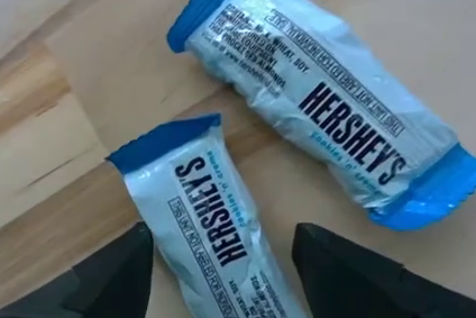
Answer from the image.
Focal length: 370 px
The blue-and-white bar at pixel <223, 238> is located 0.5 inches from the end effector's fingertips.
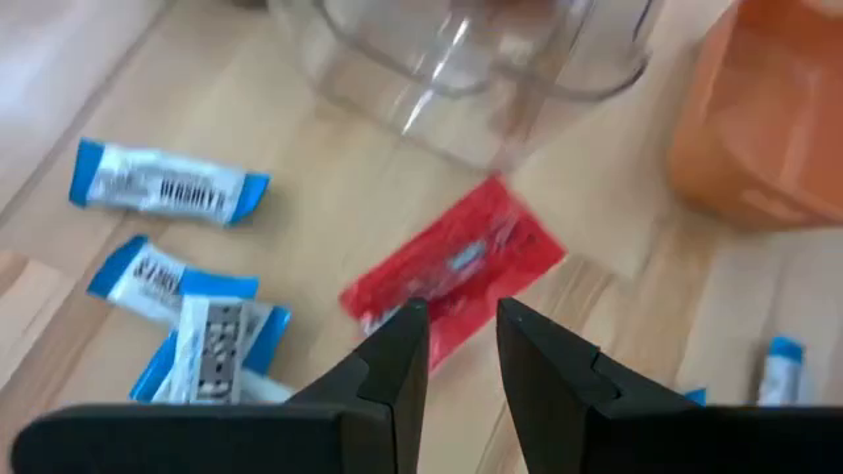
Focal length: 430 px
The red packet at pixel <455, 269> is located 4.7 inches from the end effector's fingertips.
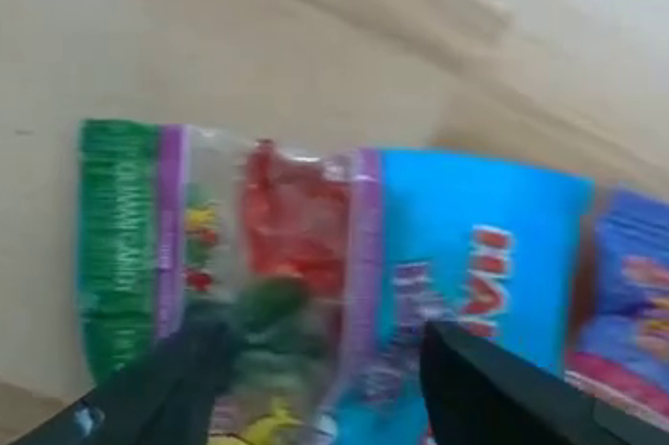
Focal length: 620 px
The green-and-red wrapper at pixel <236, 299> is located 0.8 inches from the end effector's fingertips.
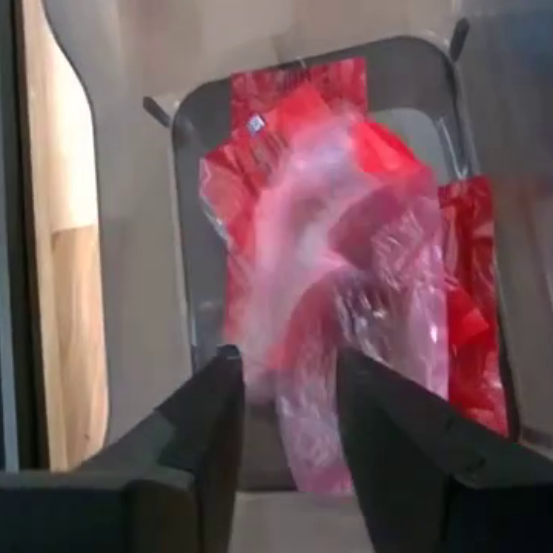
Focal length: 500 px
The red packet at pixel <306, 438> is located 3.1 inches from the end effector's fingertips.
